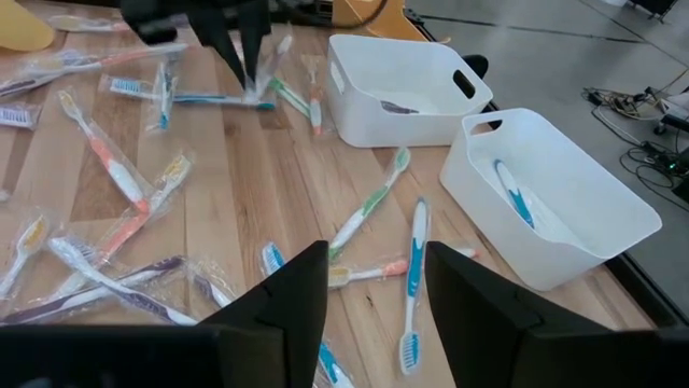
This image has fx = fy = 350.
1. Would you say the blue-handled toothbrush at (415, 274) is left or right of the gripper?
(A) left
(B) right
(B) right
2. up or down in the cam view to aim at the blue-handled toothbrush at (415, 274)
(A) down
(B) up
(A) down
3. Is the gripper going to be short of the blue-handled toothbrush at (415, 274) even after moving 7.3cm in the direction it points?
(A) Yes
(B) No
(A) Yes
